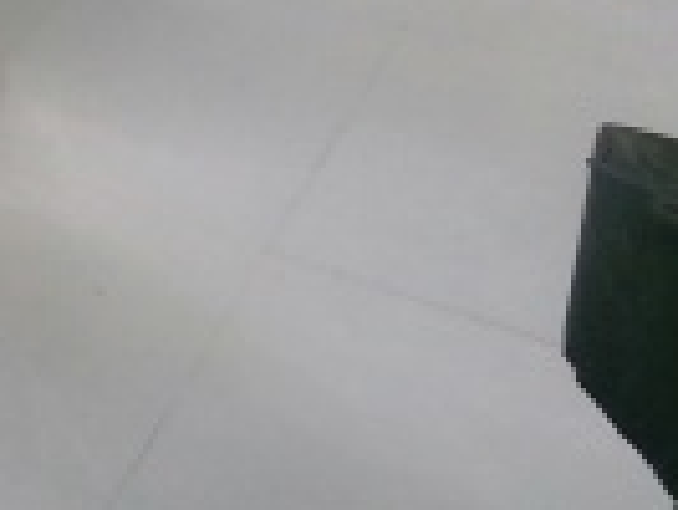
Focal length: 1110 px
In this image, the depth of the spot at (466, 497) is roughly 259 mm.
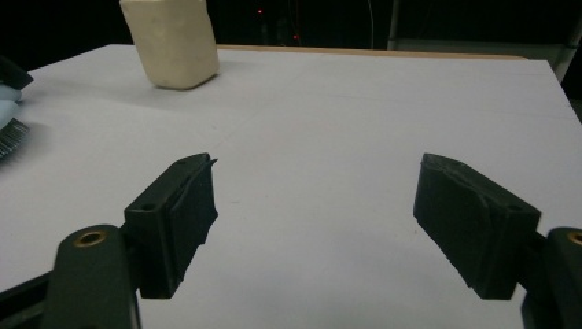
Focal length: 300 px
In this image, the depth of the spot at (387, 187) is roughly 206 mm.
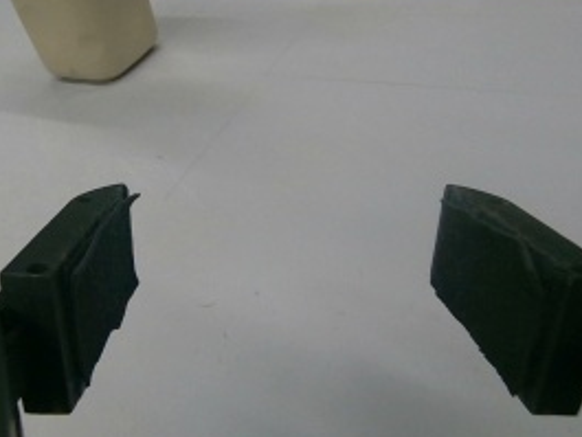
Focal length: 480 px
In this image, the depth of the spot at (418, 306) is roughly 194 mm.
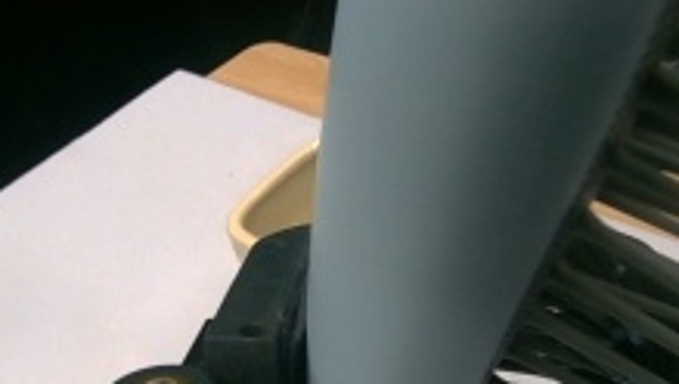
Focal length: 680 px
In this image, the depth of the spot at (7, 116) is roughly 1176 mm.
